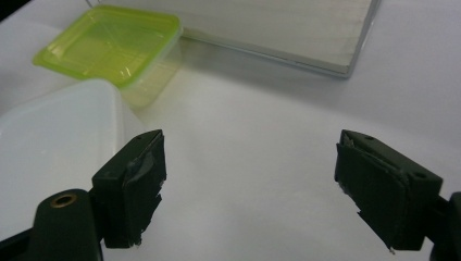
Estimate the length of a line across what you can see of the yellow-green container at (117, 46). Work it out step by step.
Physical size ≈ 14.0 cm
Opposite edges: (71, 25), (175, 71)
Size in the image = sqrt((175 - 71)^2 + (71 - 25)^2) = 114 px
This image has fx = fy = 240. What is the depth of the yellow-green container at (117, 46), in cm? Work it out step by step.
Distance = focal length * physical size / size in the image = 240 * 14.0 / 114 = 29.5 cm
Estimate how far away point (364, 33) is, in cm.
24.0
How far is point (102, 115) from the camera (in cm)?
17.6
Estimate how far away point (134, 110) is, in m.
0.26
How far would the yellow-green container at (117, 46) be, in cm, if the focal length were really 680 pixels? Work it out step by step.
Distance = focal length * physical size / size in the image = 680 * 14.0 / 114 = 83.5 cm
